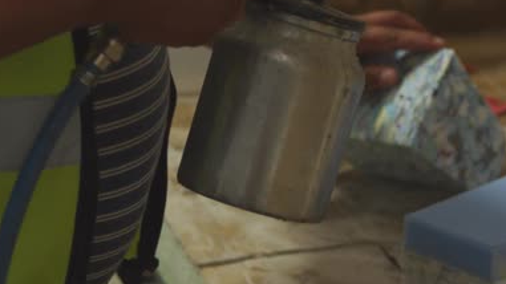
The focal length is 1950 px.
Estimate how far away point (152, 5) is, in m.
1.137
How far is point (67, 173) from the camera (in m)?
1.203
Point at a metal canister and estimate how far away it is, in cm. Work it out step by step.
Location: (276, 110)
Edge pixels: (245, 209), (311, 4)
Apparent size = √((311 − 245)² + (209 − 4)²) = 215 px
Real size ≈ 13.5 cm
Distance from the camera = focal length × real size ÷ apparent size = 1950 × 13.5 ÷ 215 = 122.4 cm
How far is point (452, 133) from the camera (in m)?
1.571
